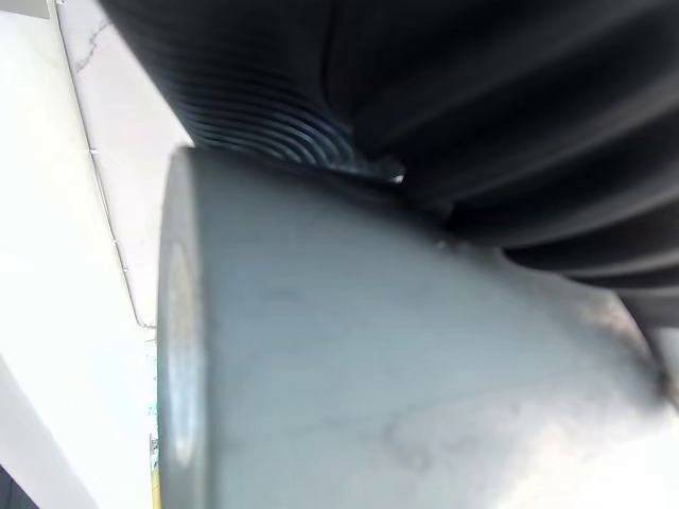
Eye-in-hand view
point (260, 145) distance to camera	8 cm
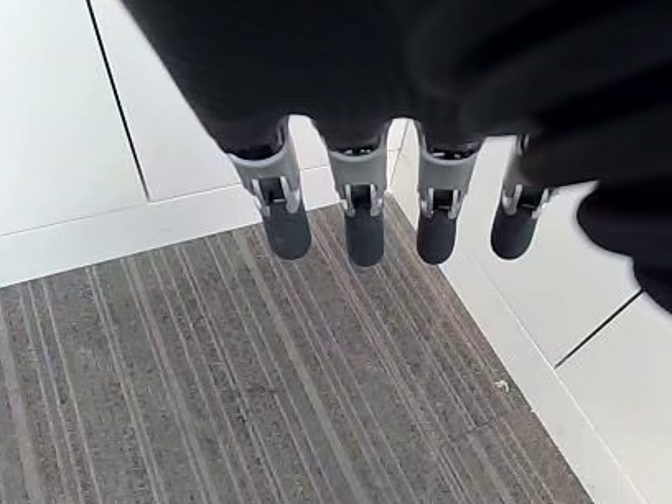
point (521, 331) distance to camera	64 cm
